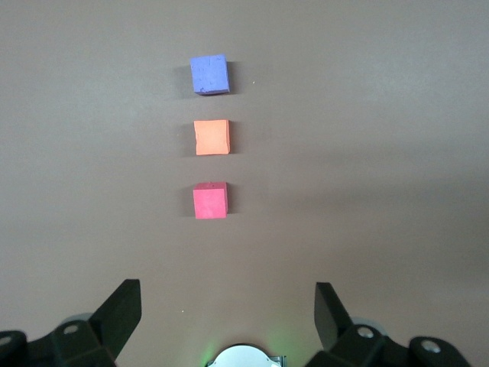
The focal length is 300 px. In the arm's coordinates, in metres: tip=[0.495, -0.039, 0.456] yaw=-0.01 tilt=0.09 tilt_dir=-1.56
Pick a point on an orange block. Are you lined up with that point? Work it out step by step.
Orange block: at (212, 137)
Going straight down, the gripper lands at: (241, 177)
Gap right in the image ~ -0.051 m
Gap up in the image ~ 0.083 m
Image right, in the arm's axes = (cos(yaw), sin(yaw)) = (cos(-0.01), sin(-0.01)) = (1.000, -0.010)
Image up, in the arm's axes = (-sin(yaw), cos(yaw)) = (0.010, 1.000)
Move = gap right * image right + gap up * image up = -0.051 * (1.000, -0.010) + 0.083 * (0.010, 1.000) = (-0.050, 0.084) m
Goal = tip + move = (0.495, -0.039) + (-0.050, 0.084) = (0.445, 0.045) m
Length of the move = sqrt((-0.050)**2 + 0.084**2) = 0.098 m
Lined up (within 0.02 m)? 0.098 >= 0.02, so no
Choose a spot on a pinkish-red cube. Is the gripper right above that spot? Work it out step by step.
Pinkish-red cube: at (210, 201)
Going straight down, the gripper lands at: (241, 177)
Gap right in the image ~ -0.060 m
Gap up in the image ~ -0.038 m
Image right, in the arm's axes = (cos(yaw), sin(yaw)) = (cos(-0.01), sin(-0.01)) = (1.000, -0.010)
Image up, in the arm's axes = (-sin(yaw), cos(yaw)) = (0.010, 1.000)
Move = gap right * image right + gap up * image up = -0.060 * (1.000, -0.010) + (-0.038) * (0.010, 1.000) = (-0.060, -0.037) m
Goal = tip + move = (0.495, -0.039) + (-0.060, -0.037) = (0.435, -0.076) m
Length of the move = sqrt((-0.060)**2 + (-0.037)**2) = 0.070 m
Lined up (within 0.02 m)? 0.070 >= 0.02, so no
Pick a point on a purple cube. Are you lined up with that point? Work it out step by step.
Purple cube: at (210, 74)
Going straight down, the gripper lands at: (241, 177)
Gap right in the image ~ -0.049 m
Gap up in the image ~ 0.193 m
Image right, in the arm's axes = (cos(yaw), sin(yaw)) = (cos(-0.01), sin(-0.01)) = (1.000, -0.010)
Image up, in the arm's axes = (-sin(yaw), cos(yaw)) = (0.010, 1.000)
Move = gap right * image right + gap up * image up = -0.049 * (1.000, -0.010) + 0.193 * (0.010, 1.000) = (-0.047, 0.193) m
Goal = tip + move = (0.495, -0.039) + (-0.047, 0.193) = (0.448, 0.154) m
Length of the move = sqrt((-0.047)**2 + 0.193**2) = 0.199 m
Lined up (within 0.02 m)? 0.199 >= 0.02, so no
